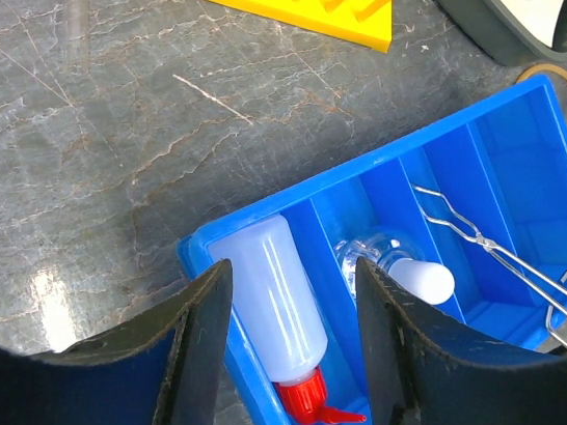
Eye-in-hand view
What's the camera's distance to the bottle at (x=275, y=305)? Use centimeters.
~26.3 centimeters

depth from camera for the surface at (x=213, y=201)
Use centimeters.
~31.2 centimeters

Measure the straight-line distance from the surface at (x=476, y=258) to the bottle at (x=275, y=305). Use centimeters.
~23.1 centimeters

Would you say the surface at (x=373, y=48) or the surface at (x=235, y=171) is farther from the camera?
the surface at (x=373, y=48)

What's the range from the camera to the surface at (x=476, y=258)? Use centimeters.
~38.9 centimeters

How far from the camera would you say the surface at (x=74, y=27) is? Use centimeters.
~28.5 centimeters

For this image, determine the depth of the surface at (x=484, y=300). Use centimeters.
~40.0 centimeters

